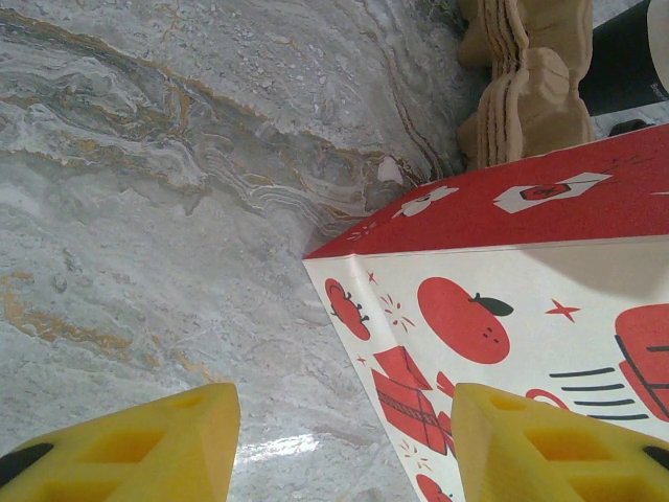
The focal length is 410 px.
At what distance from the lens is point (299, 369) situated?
234 millimetres

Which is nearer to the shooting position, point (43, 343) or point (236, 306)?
point (43, 343)

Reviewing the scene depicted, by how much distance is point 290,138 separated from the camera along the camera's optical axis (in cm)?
23.7

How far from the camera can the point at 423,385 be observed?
201mm

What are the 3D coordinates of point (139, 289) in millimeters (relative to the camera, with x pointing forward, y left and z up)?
(191, 94, -18)

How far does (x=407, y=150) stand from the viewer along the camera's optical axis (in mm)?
286

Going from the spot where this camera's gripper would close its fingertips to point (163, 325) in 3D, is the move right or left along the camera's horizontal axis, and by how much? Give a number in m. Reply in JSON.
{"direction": "left", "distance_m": 0.086}

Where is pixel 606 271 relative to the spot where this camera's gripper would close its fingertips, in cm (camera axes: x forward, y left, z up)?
(0.8, -6.5, 3.0)

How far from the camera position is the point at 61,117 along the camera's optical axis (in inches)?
6.99

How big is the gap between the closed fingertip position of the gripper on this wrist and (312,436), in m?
0.161

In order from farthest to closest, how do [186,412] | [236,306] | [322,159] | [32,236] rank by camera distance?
[322,159]
[236,306]
[32,236]
[186,412]

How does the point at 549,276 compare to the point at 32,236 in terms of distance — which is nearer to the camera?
the point at 549,276

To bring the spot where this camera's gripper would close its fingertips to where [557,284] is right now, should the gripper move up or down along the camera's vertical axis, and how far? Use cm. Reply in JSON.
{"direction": "up", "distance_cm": 2.6}

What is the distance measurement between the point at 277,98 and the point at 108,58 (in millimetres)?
85

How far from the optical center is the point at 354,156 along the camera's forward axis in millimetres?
261

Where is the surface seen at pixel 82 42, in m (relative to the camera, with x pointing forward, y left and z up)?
(0.183, 0.116, 0.094)

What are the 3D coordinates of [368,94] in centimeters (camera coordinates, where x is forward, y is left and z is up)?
(26.9, -1.9, 10.3)

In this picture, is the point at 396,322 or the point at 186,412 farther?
the point at 396,322

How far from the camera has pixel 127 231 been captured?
190 mm

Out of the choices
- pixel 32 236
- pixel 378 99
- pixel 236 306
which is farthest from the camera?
pixel 378 99

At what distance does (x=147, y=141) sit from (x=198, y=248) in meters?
0.056

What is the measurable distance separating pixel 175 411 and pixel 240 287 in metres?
0.145

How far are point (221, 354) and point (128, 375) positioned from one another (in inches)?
1.71

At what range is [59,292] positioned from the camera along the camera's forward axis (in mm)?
174

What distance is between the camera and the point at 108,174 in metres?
0.186

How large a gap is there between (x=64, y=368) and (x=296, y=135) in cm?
16.4

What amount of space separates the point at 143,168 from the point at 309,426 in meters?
0.165
